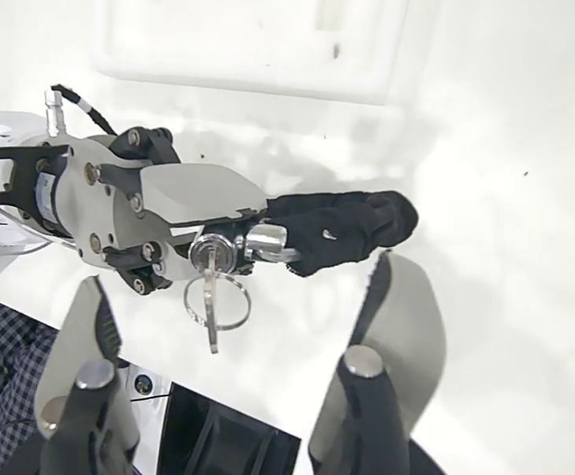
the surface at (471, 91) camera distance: 34.6 centimeters.
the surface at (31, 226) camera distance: 22.9 centimeters.
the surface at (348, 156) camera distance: 38.0 centimeters.
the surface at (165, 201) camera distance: 14.8 centimeters.
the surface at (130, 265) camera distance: 18.6 centimeters.
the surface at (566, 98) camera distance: 32.9 centimeters.
